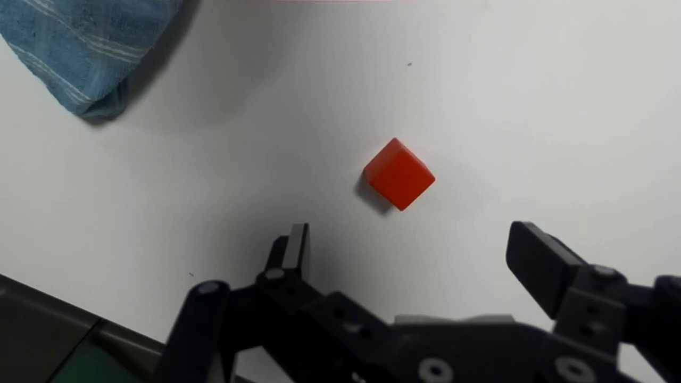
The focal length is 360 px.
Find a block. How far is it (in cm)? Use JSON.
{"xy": [399, 175], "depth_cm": 36.6}
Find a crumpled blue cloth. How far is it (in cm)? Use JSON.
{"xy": [90, 48], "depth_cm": 31.3}
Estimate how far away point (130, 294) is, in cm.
46.8
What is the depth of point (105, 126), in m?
0.391
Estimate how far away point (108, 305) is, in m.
0.474
